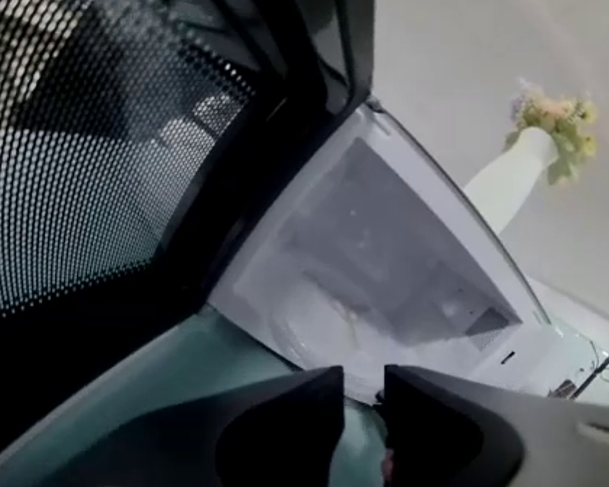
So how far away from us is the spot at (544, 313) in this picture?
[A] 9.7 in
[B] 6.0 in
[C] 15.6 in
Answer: [B]
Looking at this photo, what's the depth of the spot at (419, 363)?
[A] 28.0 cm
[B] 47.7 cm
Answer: [A]
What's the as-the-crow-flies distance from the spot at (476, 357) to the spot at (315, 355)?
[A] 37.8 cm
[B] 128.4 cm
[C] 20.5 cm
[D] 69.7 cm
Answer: [C]
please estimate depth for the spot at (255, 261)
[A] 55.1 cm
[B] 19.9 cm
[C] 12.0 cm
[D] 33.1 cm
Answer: [B]
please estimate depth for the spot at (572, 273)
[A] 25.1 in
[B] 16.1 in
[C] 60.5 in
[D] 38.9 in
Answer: [C]
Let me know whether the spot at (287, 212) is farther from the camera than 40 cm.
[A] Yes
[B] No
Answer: [B]
